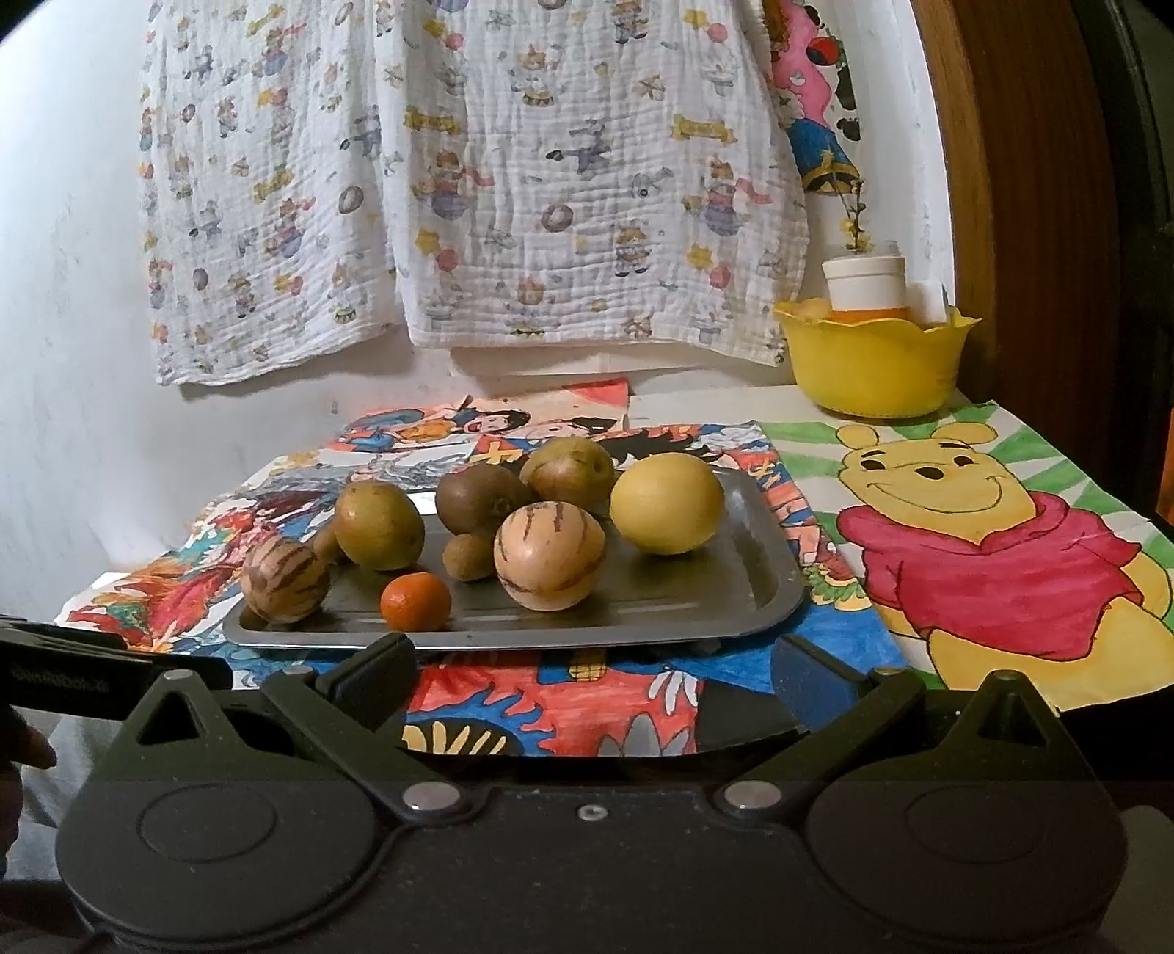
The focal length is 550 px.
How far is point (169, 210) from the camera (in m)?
0.575
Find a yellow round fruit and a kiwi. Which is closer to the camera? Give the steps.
Yellow round fruit: pixel (666, 503), depth ≈ 27.4 cm
Kiwi: pixel (483, 494), depth ≈ 32.2 cm
Compare the depths: 27.4 < 32.2
Answer: yellow round fruit
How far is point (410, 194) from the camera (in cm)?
51.3
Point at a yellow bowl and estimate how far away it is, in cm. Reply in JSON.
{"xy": [873, 362], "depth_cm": 41.7}
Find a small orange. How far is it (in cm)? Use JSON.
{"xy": [415, 602], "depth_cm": 24.1}
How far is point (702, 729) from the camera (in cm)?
17.8
